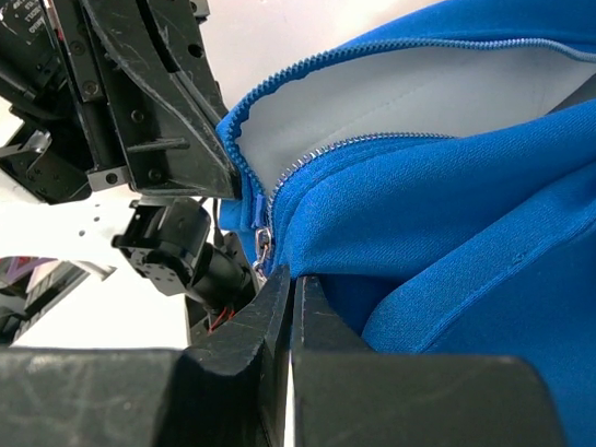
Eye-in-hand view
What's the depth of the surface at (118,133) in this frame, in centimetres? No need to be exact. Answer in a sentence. The surface at (118,133) sits 22 centimetres from the camera.
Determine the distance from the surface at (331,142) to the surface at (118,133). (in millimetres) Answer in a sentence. Going straight from the surface at (331,142) to the surface at (118,133) covers 115 millimetres.
